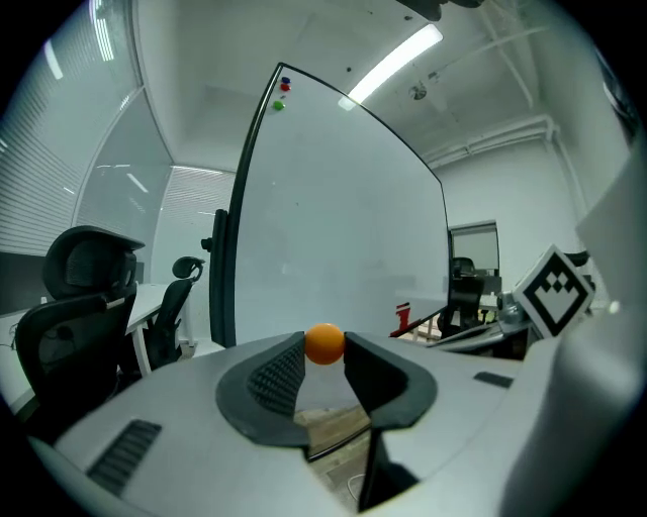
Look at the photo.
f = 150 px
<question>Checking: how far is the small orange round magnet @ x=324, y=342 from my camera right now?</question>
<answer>4.1 in</answer>
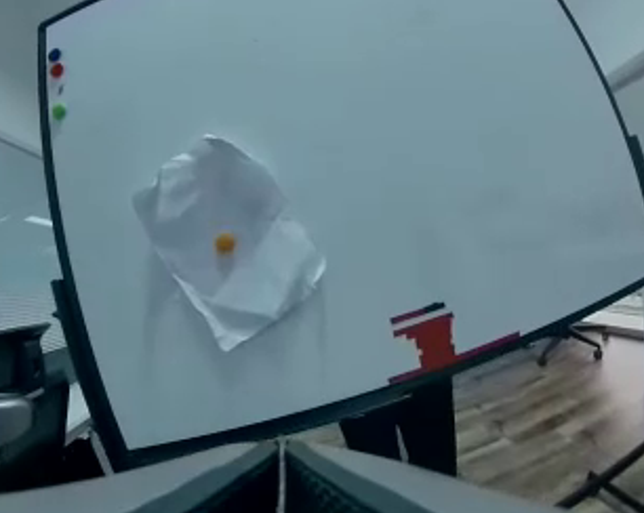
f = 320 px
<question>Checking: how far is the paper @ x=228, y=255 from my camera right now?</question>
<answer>18.1 in</answer>
